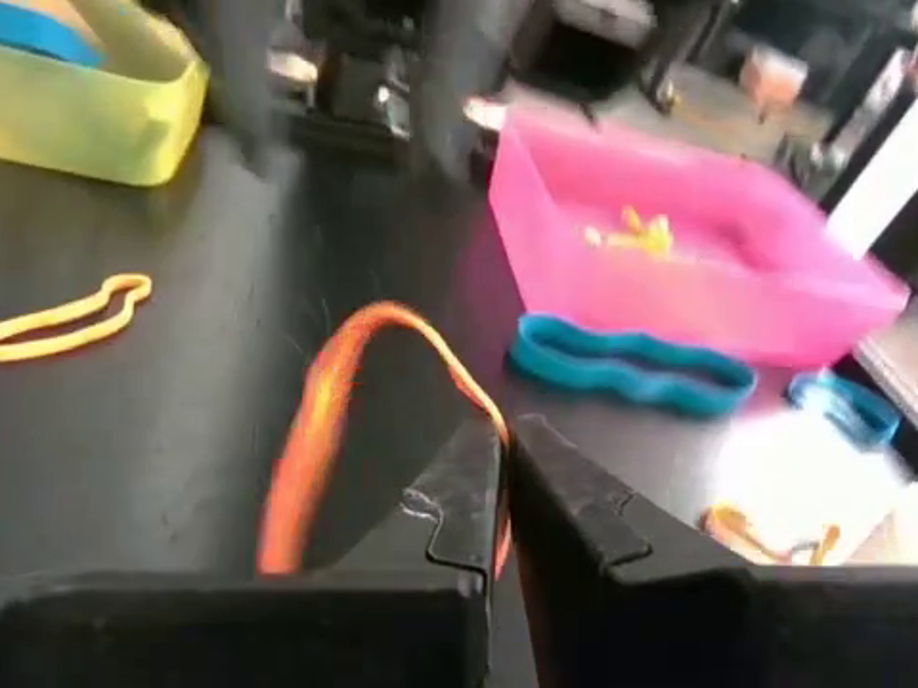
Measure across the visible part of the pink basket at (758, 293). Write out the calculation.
True span ≈ 28.3 cm
Opposite edges: (490, 200), (904, 302)
Apparent span = √((904 - 490)² + (302 - 200)²) = 426 px
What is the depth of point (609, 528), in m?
0.066
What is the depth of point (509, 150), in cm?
44.0
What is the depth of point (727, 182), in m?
0.524
